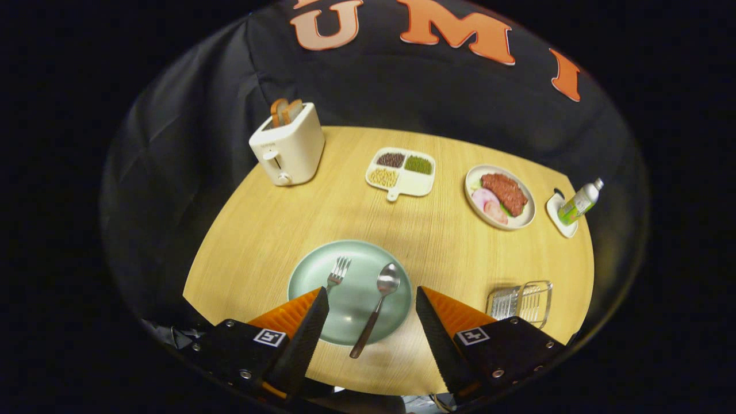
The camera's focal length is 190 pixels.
(1) Find out if the green plate at (310, 270) is farther than 100 millimeters from the camera
(A) No
(B) Yes
Solution: (B)
(2) Estimate depth: the white toaster at (287, 150).
(A) 218 millimeters
(B) 348 millimeters
Solution: (B)
(3) farther from camera: the fork at (338, 271) or the wooden counter at (345, 213)?
(A) the wooden counter
(B) the fork
Solution: (A)
(4) Estimate the camera's range to the surface at (272, 303).
(A) 561 millimeters
(B) 278 millimeters
Solution: (B)
(5) I'd like the distance from the camera to the spoon at (376, 307).
(A) 380 millimeters
(B) 269 millimeters
(C) 191 millimeters
Solution: (B)
(6) Looking at this photo, what's the depth of the surface at (487, 180)?
(A) 134 millimeters
(B) 193 millimeters
(C) 395 millimeters
(D) 276 millimeters
Solution: (C)
(7) How far would I have to move to get from the wooden counter at (345, 213) to the white toaster at (287, 150) in a straight line?
(A) 199 millimeters
(B) 101 millimeters
(C) 52 millimeters
Solution: (A)
